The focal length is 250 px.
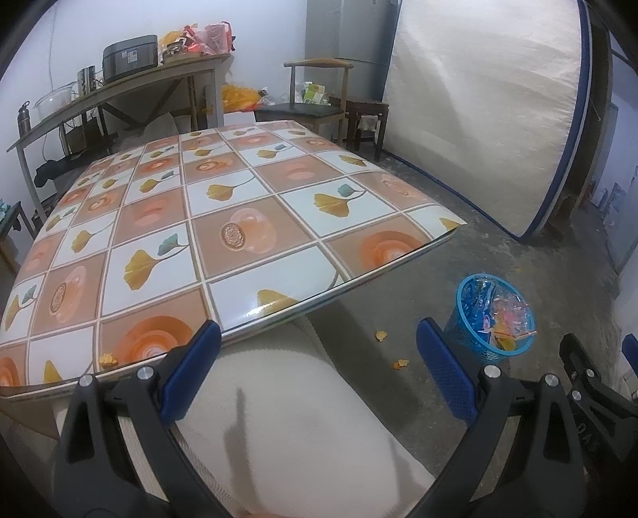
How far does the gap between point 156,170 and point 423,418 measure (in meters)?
0.80

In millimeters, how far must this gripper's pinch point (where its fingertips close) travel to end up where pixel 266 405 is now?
72

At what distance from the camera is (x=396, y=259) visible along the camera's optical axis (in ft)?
0.66

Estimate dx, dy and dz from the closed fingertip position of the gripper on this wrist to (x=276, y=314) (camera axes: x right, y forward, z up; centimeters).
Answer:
(-2.8, 2.6, -0.4)

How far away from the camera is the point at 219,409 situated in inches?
4.99

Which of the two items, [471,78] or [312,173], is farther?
[471,78]

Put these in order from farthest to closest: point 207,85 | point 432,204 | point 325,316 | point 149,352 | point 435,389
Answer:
1. point 207,85
2. point 325,316
3. point 435,389
4. point 432,204
5. point 149,352

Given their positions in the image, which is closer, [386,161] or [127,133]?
[127,133]

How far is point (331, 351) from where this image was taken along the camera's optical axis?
629mm

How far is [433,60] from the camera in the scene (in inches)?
45.22

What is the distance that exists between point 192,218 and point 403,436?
24.40 inches

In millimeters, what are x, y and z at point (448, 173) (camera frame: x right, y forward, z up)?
(836, 1381, 533)

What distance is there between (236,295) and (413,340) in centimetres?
63.7

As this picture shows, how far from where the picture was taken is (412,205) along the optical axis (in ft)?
0.86

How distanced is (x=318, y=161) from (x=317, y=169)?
0.103 feet

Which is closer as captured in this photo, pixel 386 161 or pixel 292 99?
pixel 292 99

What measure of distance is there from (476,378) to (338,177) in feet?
0.93

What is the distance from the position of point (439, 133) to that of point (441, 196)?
442mm

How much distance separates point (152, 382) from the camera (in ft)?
0.20

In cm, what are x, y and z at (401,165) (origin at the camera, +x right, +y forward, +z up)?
(60.9, 167.6, 67.3)

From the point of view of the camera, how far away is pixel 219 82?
30.15 inches

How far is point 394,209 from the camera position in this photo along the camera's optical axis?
25.2 centimetres

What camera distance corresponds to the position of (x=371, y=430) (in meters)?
0.15

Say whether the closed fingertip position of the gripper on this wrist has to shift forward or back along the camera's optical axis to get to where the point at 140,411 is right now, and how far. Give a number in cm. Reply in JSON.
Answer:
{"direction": "back", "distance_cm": 8.5}

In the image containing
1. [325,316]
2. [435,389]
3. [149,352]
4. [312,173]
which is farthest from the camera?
[325,316]

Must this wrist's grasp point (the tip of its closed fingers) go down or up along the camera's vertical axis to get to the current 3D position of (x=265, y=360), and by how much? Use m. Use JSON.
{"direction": "down", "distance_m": 0.040}

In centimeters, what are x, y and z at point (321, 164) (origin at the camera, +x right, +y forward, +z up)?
(0.2, 33.7, 13.0)
